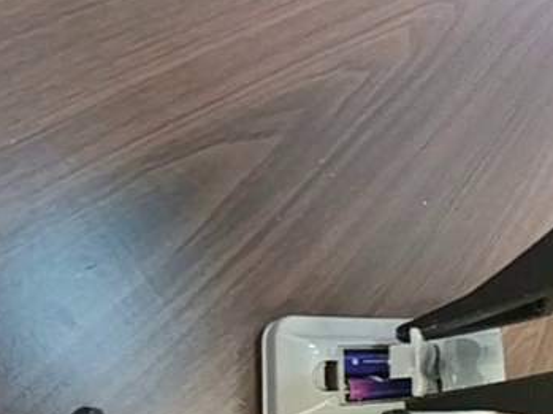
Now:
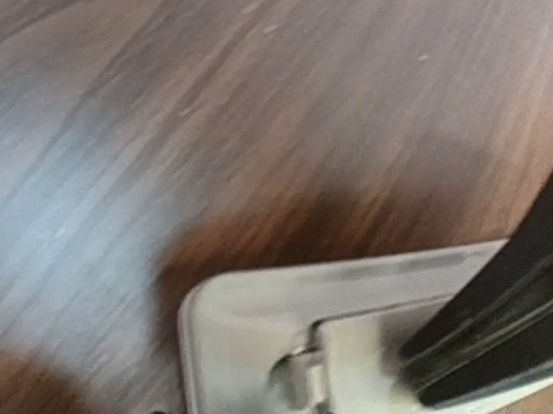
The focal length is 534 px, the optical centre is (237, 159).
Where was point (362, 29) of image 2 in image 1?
[388, 180]
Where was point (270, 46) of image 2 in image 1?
[331, 186]
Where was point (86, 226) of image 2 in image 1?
[220, 272]
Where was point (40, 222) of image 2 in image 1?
[195, 266]
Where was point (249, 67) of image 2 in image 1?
[318, 197]
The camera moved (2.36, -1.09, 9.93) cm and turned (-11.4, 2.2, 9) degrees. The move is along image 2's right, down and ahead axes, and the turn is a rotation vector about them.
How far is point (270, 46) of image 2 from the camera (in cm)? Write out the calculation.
Same point in image 1: (331, 186)
Lens distortion: small
Corrected for the turn = (331, 186) rotated by (11.4, -2.2, -9) degrees = (306, 66)
Disparity in x = 306 − 270 = 36 px
Pixels from centre = 306 − 237 = 69 px
Depth = (focal length × move right − pixels from centre × move ahead) / disparity = (534 × 2.36 − 69 × 9.93) / 36 = (1260.24 − 685.17) / 36 = 575.07 / 36 = 16.0 cm
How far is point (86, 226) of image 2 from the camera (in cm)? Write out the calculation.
Same point in image 1: (220, 272)
Lens distortion: small
Corrected for the turn = (220, 272) rotated by (11.4, -2.2, -9) degrees = (209, 167)
Disparity in x = 209 − 86 = 123 px
Pixels from centre = 209 − 237 = -28 px
Depth = (focal length × move right − pixels from centre × move ahead) / disparity = (534 × 2.36 − (-28) × 9.93) / 123 = (1260.24 − (-278.04)) / 123 = 1538.28 / 123 = 12.5 cm
